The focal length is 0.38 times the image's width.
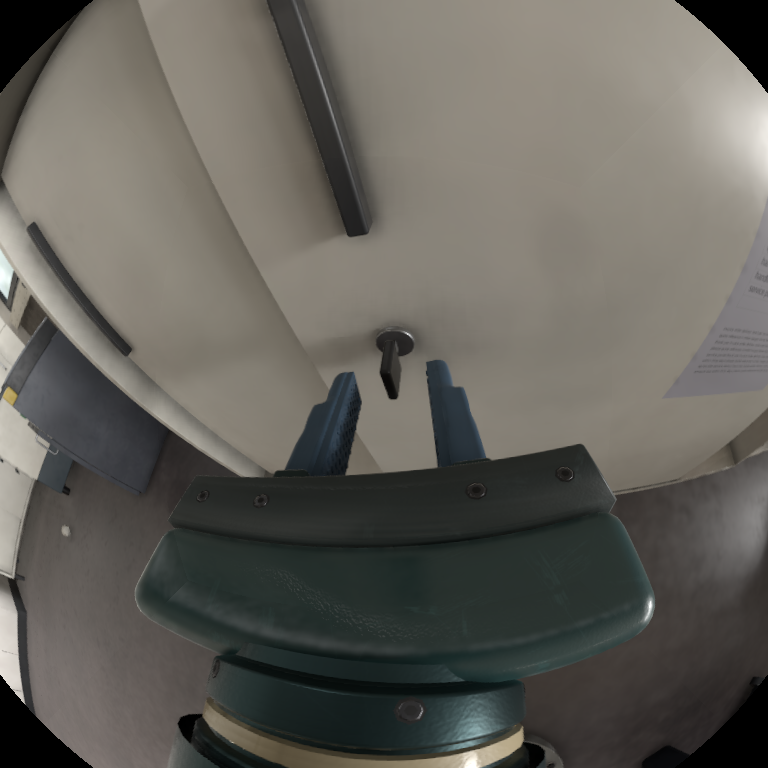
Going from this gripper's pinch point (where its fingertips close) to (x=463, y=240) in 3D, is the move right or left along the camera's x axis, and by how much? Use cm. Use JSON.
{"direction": "right", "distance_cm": 3.1}

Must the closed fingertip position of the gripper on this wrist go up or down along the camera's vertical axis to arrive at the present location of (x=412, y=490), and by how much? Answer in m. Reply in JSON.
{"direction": "down", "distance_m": 0.024}

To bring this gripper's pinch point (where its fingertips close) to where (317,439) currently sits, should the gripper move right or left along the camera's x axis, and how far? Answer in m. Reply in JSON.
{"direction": "left", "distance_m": 0.029}

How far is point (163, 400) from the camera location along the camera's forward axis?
1.208ft

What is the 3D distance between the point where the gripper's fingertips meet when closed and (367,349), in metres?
0.042

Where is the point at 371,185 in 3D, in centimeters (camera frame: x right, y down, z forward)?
(-0.5, -8.2, 10.0)

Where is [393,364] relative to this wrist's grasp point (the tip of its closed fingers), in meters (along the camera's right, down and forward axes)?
(0.000, -0.010, 0.000)

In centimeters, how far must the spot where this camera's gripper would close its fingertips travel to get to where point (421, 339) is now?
3.7

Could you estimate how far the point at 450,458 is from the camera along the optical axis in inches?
3.29

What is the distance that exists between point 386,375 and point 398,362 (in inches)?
0.91

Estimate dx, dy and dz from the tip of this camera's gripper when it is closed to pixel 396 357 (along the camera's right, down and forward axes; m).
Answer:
(0.002, -0.014, 0.009)

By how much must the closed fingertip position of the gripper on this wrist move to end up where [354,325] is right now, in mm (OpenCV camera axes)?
(-22, -34, 17)

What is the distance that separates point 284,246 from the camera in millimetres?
128

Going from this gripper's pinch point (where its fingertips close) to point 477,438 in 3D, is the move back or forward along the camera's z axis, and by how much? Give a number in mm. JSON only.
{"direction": "back", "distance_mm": 65}

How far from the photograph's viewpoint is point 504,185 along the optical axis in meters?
0.091

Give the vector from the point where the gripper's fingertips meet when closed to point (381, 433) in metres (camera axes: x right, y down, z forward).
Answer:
(-0.007, 0.050, 0.132)

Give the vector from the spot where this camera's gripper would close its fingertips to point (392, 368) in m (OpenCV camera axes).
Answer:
(0.000, -0.007, -0.002)

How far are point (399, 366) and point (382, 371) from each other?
0.084 ft

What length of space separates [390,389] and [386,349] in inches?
0.85

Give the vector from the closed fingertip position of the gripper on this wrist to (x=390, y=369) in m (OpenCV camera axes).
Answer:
(-0.001, -0.007, -0.006)
